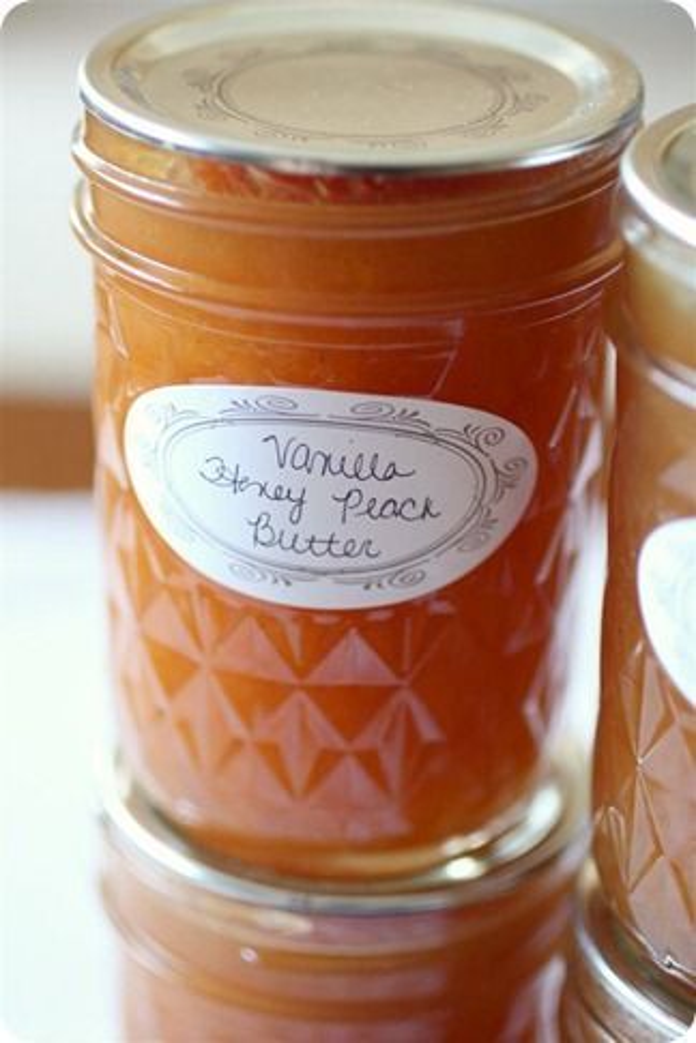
Give the true size of the gold metal lid at x=400, y=895 along its longest axis. Roughly 7 centimeters.
How far off is the gold metal lid at x=400, y=895 from the white oval label at x=327, y=488? Roughly 7 centimeters.
